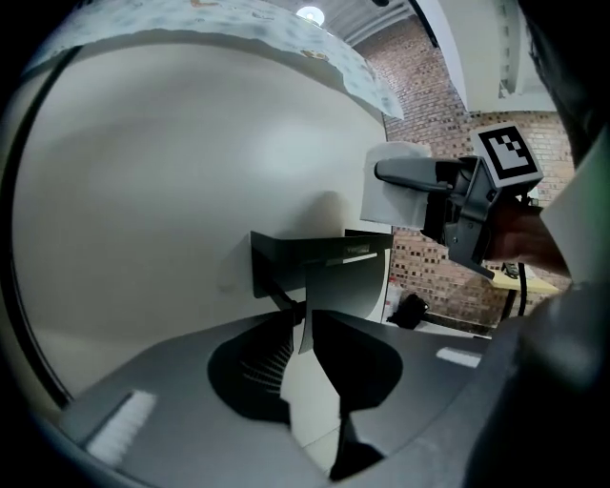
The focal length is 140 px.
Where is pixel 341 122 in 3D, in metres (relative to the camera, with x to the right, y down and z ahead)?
(0.082, -0.274, 0.268)

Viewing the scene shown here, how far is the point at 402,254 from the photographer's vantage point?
89.85 inches

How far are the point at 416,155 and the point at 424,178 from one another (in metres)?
0.04

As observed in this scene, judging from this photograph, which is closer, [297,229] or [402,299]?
[297,229]

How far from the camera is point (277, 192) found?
202 mm

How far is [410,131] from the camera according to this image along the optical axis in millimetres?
1724

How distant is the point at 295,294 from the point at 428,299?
2.83 m

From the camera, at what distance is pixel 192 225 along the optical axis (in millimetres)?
145

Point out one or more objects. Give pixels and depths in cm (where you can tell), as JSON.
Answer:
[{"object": "holder", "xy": [319, 268]}, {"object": "roll", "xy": [393, 186], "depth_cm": 16.3}]

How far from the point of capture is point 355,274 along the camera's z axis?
150 mm

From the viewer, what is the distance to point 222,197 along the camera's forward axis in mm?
162

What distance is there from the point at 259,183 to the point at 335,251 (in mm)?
140

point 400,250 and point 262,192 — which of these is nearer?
point 262,192

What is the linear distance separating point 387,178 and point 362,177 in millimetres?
187

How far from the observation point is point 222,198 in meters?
0.16

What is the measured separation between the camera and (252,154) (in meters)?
0.18

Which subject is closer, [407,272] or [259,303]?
[259,303]

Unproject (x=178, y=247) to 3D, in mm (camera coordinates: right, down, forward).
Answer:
(-149, 6, 137)
